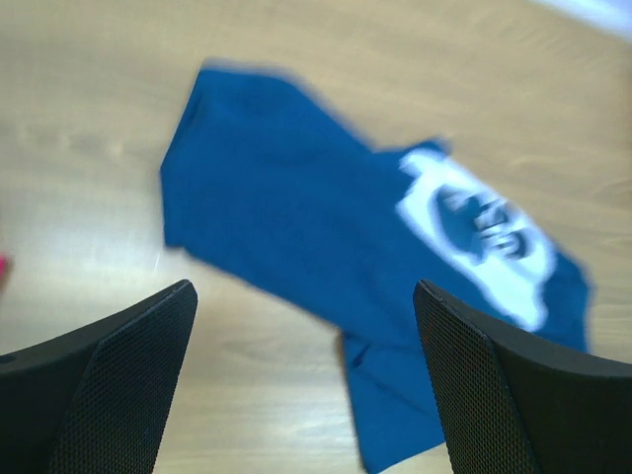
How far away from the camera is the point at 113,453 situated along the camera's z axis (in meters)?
0.092

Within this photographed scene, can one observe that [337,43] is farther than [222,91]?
Yes

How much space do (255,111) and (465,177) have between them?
203 mm

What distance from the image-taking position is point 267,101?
13.73 inches

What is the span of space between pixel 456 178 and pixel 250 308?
0.719 feet

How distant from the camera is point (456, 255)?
13.55 inches

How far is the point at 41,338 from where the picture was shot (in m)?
0.269

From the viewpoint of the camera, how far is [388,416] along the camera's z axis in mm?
344

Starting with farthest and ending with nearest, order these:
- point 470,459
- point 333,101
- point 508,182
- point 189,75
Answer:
point 508,182 → point 333,101 → point 189,75 → point 470,459

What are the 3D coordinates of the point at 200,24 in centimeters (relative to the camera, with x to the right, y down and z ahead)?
(-10.4, -19.2, 33.9)

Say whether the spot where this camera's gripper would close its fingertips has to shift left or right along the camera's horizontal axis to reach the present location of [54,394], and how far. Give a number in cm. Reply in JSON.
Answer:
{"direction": "left", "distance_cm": 4.3}

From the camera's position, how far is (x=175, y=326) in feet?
0.423

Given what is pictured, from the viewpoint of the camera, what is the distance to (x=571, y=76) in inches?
19.56

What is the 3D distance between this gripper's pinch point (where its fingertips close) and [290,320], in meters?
0.188

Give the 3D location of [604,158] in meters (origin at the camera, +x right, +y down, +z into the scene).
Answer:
(0.372, -0.108, 0.497)

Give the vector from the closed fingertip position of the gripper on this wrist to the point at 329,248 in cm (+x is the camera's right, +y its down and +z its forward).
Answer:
(1.5, -1.3, 17.7)

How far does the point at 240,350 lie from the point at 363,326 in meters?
0.106

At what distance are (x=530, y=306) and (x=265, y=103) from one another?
0.318m

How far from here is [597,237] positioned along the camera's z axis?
472mm

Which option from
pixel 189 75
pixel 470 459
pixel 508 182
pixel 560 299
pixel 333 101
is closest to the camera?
pixel 470 459

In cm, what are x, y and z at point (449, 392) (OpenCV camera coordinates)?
(3.8, 4.4, 11.2)

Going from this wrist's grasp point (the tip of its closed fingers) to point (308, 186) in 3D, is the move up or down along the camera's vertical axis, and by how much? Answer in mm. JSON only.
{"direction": "up", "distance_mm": 66}

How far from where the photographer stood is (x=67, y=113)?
0.294m

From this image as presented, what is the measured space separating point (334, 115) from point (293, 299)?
0.589 ft

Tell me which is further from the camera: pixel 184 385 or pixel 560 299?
pixel 560 299

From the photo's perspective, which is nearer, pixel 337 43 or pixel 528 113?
pixel 337 43
